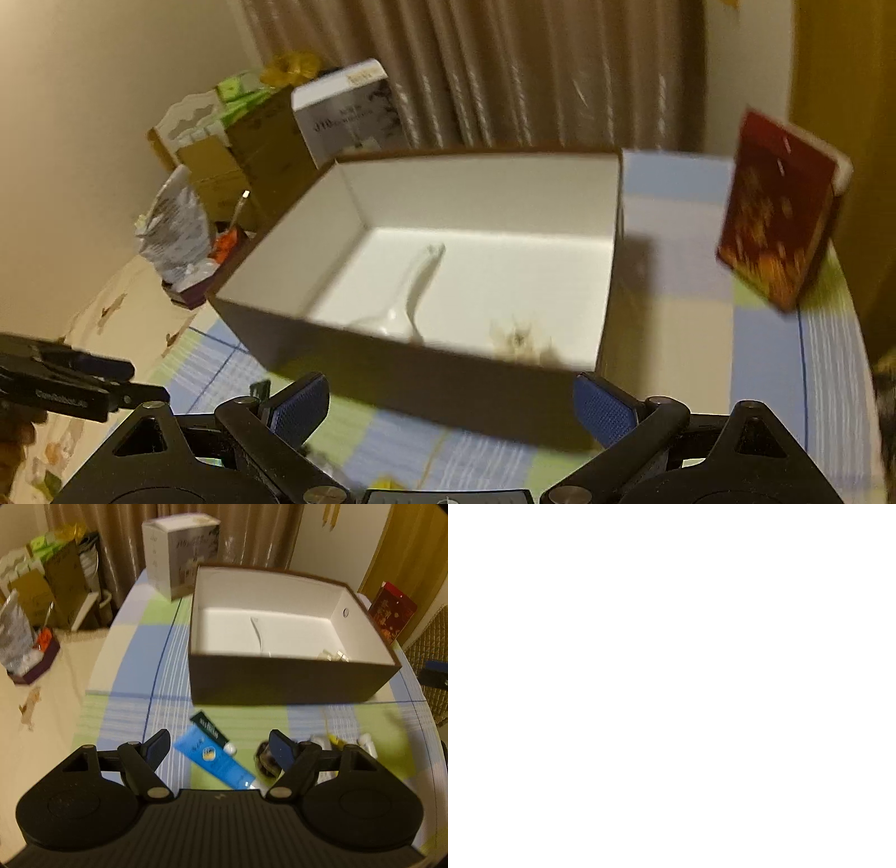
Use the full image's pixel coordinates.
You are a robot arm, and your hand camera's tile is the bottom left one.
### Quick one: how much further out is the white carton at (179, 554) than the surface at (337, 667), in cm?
12.8

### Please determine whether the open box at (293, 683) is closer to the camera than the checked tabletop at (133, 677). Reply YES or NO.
YES

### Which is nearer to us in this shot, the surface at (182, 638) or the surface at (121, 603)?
surface at (182, 638)

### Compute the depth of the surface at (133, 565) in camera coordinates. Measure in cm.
124.4

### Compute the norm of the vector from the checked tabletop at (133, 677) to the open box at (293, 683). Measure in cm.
25.8

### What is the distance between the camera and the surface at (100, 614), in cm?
119.4

